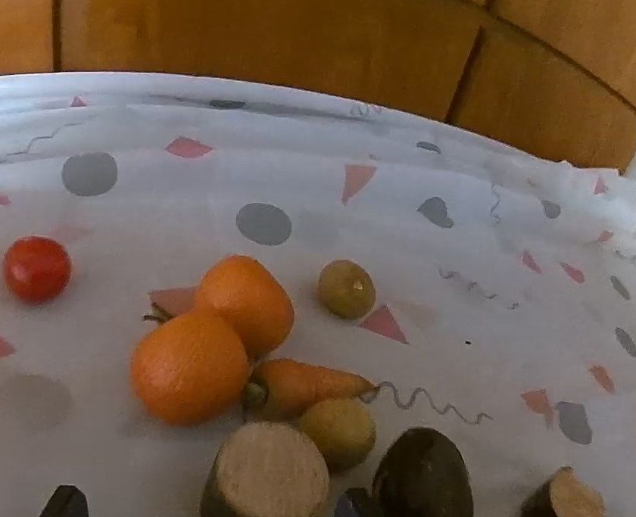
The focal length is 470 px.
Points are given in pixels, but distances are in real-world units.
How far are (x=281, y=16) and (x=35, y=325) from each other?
0.330 m

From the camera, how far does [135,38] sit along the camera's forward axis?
0.336 metres

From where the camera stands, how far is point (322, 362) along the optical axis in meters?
0.193

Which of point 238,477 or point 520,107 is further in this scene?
point 520,107

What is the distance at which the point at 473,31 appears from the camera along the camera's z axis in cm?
42.6

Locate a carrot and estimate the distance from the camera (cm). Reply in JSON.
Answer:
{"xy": [309, 384], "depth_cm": 16.0}

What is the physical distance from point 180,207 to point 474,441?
0.617 feet

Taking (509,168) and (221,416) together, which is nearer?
(221,416)

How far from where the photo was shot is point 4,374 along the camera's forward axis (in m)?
0.132

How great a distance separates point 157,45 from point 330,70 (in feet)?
0.506

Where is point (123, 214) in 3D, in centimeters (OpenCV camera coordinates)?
(-9.8, -2.6, 22.5)

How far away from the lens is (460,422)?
19.2cm

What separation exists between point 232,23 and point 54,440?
13.82 inches

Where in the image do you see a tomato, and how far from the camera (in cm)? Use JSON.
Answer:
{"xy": [36, 269], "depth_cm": 15.7}

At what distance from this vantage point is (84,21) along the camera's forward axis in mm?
310

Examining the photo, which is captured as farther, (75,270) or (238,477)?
(75,270)

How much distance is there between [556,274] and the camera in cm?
35.0

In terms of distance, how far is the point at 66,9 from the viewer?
299mm

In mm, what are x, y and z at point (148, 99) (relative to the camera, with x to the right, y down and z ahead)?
(-128, -135, 346)
